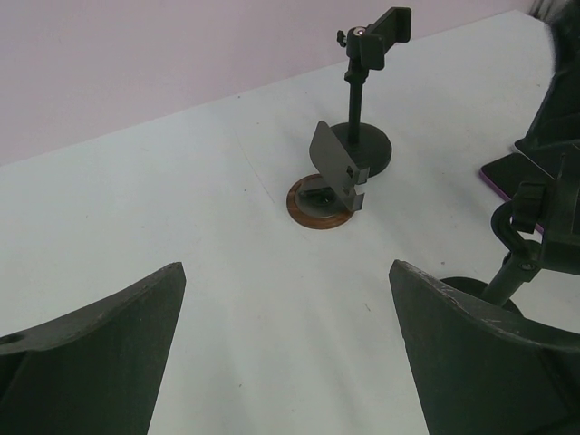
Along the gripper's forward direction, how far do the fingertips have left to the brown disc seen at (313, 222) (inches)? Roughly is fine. 8 inches.
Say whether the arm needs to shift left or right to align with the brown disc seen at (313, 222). Right.
